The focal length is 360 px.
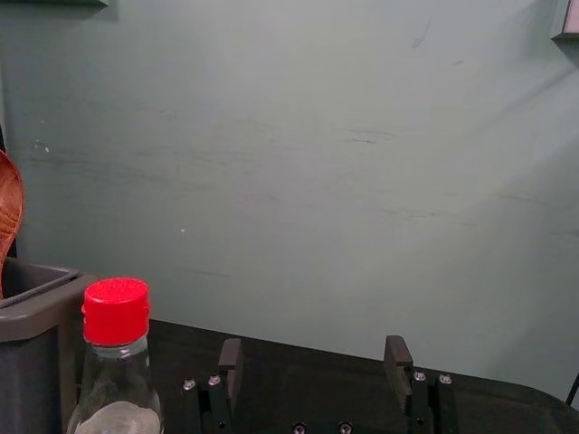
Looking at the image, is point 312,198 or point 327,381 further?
point 312,198

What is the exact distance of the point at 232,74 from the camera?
2.261 feet

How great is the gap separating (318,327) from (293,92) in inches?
19.41

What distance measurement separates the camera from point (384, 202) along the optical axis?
2.296 ft

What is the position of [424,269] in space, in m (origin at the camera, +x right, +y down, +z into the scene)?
(0.274, 0.105, 0.717)

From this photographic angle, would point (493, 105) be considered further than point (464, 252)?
No

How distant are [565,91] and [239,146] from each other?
1.968 feet

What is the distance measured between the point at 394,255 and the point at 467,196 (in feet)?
0.581

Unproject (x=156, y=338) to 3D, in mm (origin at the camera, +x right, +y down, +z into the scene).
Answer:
(-165, 151, 441)

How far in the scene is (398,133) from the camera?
67.0cm

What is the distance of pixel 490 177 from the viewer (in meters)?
0.664

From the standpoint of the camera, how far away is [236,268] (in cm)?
77.3

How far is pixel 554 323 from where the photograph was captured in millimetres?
704

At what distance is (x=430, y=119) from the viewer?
65.8 cm

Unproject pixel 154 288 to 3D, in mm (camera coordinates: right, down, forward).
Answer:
(-308, 163, 813)

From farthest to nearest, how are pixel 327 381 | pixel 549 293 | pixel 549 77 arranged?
pixel 549 293 > pixel 549 77 > pixel 327 381

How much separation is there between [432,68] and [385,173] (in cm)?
20.4

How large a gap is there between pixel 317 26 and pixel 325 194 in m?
0.312

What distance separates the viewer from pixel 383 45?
2.108 ft

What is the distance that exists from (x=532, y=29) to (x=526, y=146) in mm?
198

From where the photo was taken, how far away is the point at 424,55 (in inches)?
25.09

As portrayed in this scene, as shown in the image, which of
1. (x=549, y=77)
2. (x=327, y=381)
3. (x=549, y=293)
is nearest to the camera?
(x=327, y=381)
